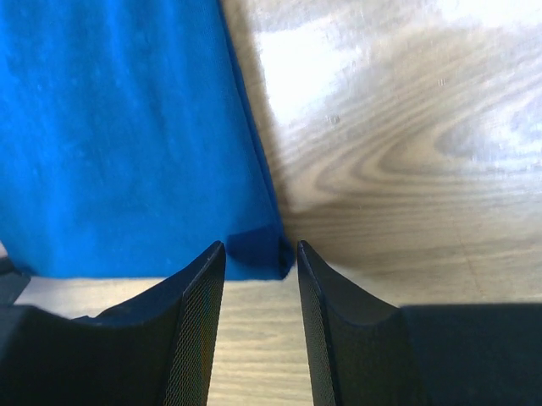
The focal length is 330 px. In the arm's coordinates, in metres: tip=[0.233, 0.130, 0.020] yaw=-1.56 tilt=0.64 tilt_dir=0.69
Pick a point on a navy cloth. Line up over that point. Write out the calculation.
Navy cloth: pixel (132, 160)
Spot straight below the gripper: (261, 247)
Offset right in the picture ≈ -0.069 m
Offset up in the picture ≈ 0.035 m
Picture right, in the arm's axes = (cos(yaw), sin(yaw)) = (cos(-1.56), sin(-1.56)) = (0.011, -1.000)
Picture up, in the arm's axes = (-sin(yaw), cos(yaw)) = (1.000, 0.011)
Move = offset right · picture right + offset up · picture up = -0.069 · (0.011, -1.000) + 0.035 · (1.000, 0.011) = (0.034, 0.069) m
Target = tip + move = (0.233, 0.130) + (0.034, 0.069) = (0.267, 0.199) m
Distance to move = √(0.034² + 0.069²) = 0.077 m
Already lined up (within 0.02 m)? 0.077 ≥ 0.02, so no
